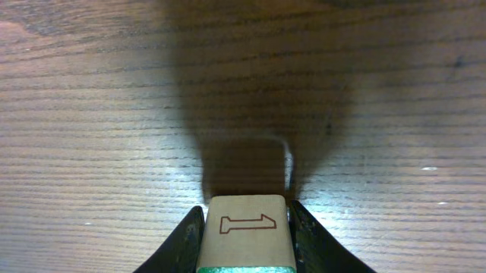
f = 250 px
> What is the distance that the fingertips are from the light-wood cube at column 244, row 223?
Approximately 0.013 m
